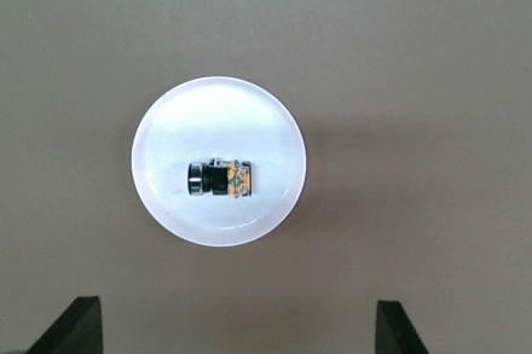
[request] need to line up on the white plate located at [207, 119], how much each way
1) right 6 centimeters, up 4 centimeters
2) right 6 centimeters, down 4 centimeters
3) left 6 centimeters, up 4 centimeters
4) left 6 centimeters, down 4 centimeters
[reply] 3)
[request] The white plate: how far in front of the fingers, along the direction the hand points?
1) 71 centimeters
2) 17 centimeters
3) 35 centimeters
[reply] 3)
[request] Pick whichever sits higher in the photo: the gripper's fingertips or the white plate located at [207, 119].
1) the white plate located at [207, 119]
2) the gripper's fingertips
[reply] 1)
